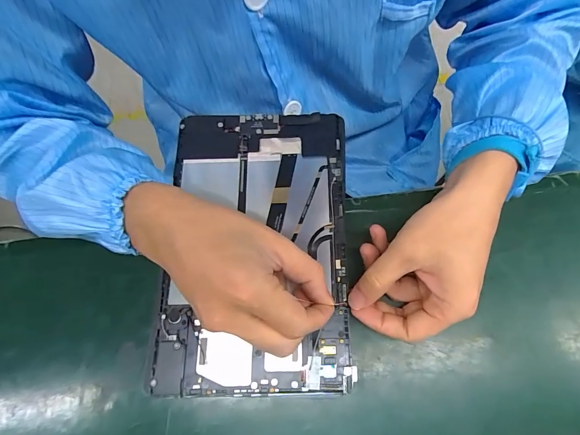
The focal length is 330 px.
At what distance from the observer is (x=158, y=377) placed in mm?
247

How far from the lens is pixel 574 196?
0.289 m

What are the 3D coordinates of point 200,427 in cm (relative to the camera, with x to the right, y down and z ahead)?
(-7.0, 16.7, 26.0)

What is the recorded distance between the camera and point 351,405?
0.250 meters

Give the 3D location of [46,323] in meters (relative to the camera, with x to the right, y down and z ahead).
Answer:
(-0.212, 0.094, 0.306)

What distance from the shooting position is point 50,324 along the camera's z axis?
30.6 centimetres

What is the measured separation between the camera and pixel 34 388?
28.4 centimetres

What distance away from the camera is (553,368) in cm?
24.1

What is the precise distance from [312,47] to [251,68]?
0.178 feet

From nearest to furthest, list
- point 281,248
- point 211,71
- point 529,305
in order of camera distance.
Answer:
1. point 281,248
2. point 529,305
3. point 211,71

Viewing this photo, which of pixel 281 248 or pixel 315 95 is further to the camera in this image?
pixel 315 95

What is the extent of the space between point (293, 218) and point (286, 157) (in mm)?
59

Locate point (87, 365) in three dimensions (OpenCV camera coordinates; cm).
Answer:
(-16.8, 12.5, 28.5)

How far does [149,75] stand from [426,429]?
0.374 meters

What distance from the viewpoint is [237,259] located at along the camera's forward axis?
0.646ft

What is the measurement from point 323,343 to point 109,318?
19.2 cm

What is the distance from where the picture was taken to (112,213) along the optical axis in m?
0.246

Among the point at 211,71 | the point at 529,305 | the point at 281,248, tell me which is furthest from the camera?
the point at 211,71

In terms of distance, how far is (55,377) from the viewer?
285 mm

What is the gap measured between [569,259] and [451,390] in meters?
0.158

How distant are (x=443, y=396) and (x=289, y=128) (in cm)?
26.6

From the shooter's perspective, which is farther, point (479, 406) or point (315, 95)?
point (315, 95)
